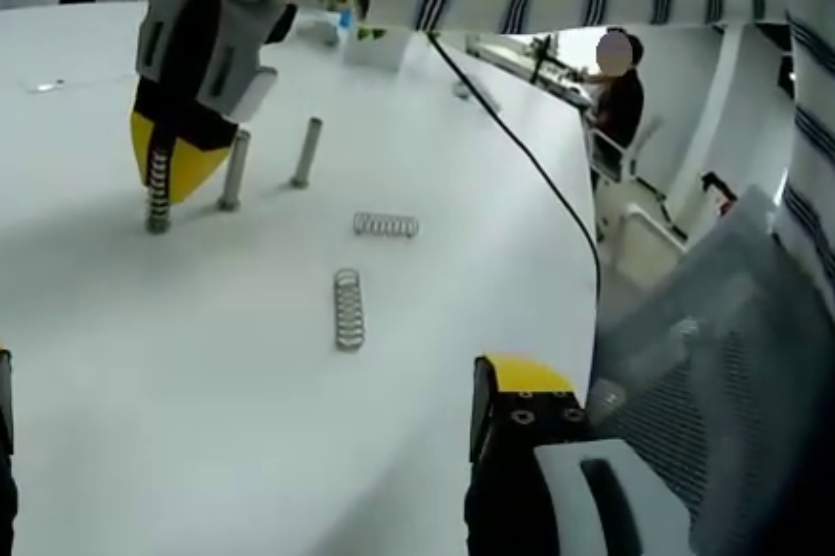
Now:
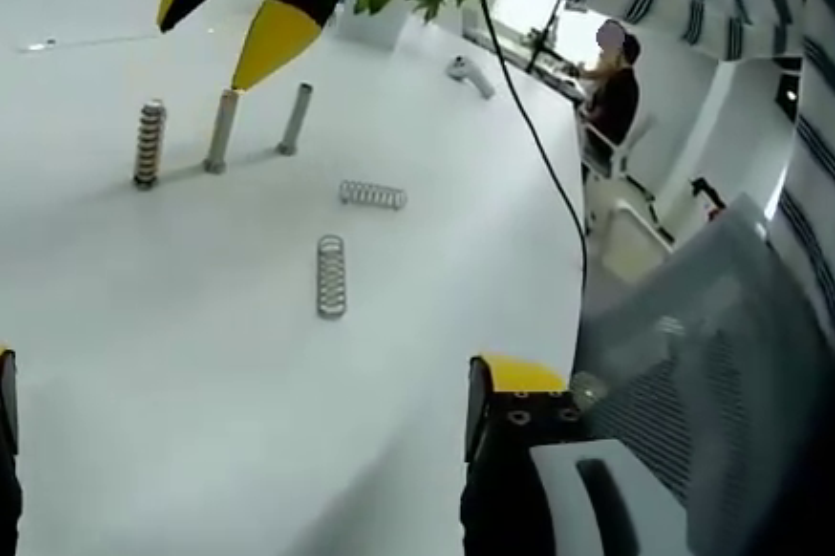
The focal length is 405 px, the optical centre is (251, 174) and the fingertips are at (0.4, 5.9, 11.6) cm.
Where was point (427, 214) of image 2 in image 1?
[438, 239]
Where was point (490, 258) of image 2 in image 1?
[501, 279]
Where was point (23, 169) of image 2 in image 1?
[34, 212]
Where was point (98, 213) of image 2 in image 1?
[109, 254]
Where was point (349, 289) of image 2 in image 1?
[366, 320]
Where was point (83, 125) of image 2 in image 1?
[89, 165]
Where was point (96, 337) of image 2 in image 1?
[111, 375]
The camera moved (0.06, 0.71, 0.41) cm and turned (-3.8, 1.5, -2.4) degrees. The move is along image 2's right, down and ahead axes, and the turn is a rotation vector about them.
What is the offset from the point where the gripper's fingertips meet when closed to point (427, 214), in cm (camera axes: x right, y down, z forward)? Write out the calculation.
Match in image 1: (438, 239)
Lens distortion: too large to triangulate
Depth by eye ≈ 30.4 cm
Right of the camera ≈ 14.2 cm
Down from the camera ≈ 3.3 cm
Offset = (right, down, depth) - fingertips = (14.2, 3.3, 30.4) - (0.4, 5.9, 11.6) = (13.8, -2.6, 18.8) cm
Would closing now pinch that exact spot? no
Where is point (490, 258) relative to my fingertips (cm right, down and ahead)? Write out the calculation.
Match in image 1: (501, 279)
Lens distortion: too large to triangulate
Depth by eye ≈ 27.3 cm
Right of the camera ≈ 18.7 cm
Down from the camera ≈ 6.6 cm
Offset = (right, down, depth) - fingertips = (18.7, 6.6, 27.3) - (0.4, 5.9, 11.6) = (18.3, 0.7, 15.7) cm
Would closing now pinch that exact spot? no
